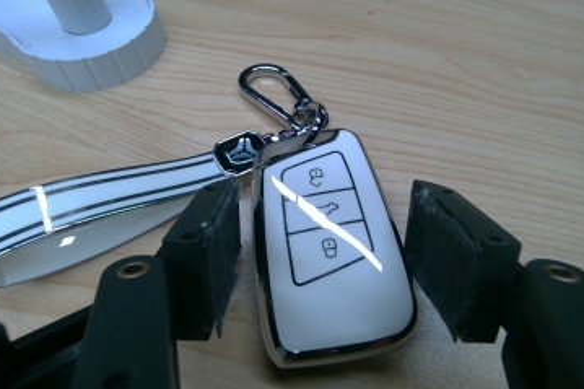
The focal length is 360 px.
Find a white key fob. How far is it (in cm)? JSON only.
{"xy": [335, 293], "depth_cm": 8.8}
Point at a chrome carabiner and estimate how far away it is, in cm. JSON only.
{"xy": [305, 122], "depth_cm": 13.5}
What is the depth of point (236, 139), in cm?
12.3
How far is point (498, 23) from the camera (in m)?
0.178
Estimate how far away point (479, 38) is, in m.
0.171
